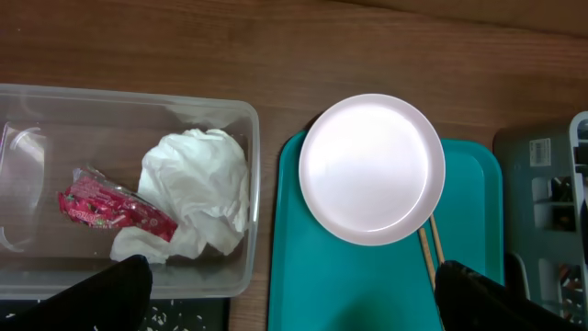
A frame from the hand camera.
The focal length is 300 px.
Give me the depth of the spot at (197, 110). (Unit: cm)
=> 31.2 cm.
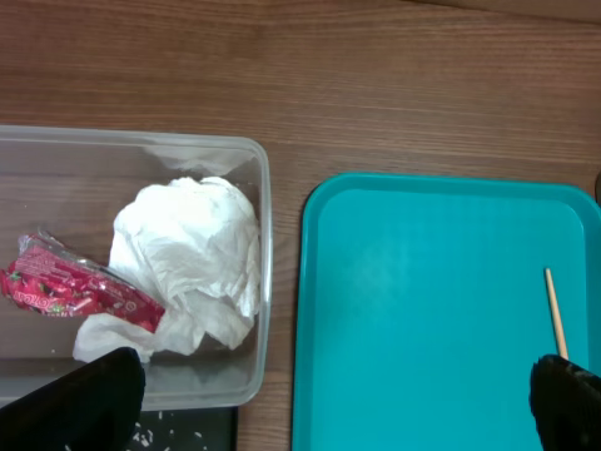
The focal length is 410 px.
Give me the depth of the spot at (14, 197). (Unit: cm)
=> 38.3 cm.
